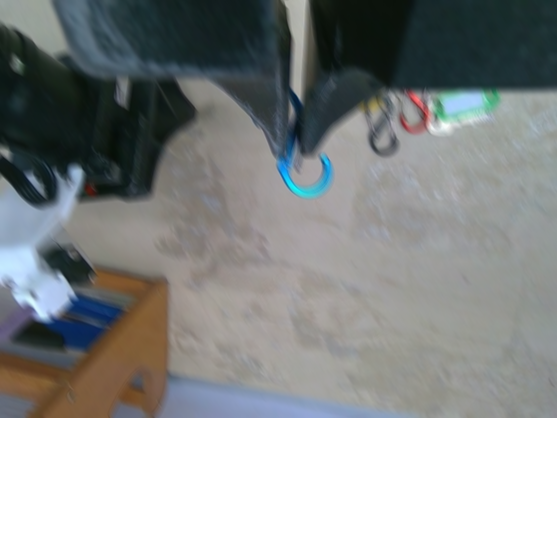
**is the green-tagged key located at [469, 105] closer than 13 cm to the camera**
no

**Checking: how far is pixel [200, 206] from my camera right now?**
around 34.6 cm

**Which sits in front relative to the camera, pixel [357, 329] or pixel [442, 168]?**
pixel [442, 168]

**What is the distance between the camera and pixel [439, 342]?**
around 35.3 cm

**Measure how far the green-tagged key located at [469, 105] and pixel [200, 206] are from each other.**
around 25.8 cm

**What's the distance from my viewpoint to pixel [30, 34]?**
around 31.6 cm

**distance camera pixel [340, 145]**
around 30.2 cm

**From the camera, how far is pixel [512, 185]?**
around 28.8 cm

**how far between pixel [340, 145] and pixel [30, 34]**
around 31.0 cm

